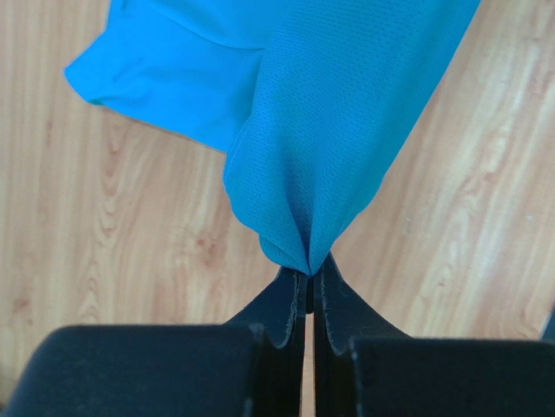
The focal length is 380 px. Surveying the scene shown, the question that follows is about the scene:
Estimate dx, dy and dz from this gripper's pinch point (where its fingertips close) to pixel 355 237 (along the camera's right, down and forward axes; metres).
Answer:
(0.048, 0.003, 0.142)

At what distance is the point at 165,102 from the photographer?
313mm

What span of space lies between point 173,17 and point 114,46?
0.057m

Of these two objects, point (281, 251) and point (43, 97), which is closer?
point (281, 251)

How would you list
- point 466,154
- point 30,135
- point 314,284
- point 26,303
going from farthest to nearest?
point 26,303, point 30,135, point 466,154, point 314,284

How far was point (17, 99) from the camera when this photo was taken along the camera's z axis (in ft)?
1.190

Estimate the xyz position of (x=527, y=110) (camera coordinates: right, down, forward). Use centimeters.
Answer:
(17.0, -6.7, 23.9)

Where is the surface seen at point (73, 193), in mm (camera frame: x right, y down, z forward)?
(-187, -14, 364)

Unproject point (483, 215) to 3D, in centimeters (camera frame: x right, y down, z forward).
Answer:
(15.0, 0.5, 25.9)

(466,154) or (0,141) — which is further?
(0,141)

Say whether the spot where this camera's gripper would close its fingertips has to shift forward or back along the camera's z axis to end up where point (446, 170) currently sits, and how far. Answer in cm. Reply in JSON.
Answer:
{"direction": "forward", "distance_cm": 11.4}

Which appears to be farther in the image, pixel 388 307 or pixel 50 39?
pixel 50 39

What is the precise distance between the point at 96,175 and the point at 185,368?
0.358 metres

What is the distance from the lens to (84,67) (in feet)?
1.075

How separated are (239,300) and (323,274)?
23.4cm

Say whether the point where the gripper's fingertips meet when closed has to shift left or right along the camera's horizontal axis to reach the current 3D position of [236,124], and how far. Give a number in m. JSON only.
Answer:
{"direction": "left", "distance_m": 0.045}

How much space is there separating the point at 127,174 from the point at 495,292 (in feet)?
1.045

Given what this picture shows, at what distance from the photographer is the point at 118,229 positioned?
356 mm

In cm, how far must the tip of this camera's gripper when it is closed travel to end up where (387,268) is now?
15.9

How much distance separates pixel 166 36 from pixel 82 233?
0.195 m

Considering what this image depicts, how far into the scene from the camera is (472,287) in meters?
0.270

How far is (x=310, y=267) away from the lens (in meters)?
0.113

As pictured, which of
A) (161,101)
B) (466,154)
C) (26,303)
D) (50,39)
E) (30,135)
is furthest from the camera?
(26,303)

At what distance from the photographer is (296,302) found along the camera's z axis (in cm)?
9.1

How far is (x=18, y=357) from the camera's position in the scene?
0.424 meters

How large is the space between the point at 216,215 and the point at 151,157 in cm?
7.6

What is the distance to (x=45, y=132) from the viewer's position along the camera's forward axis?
36.0cm
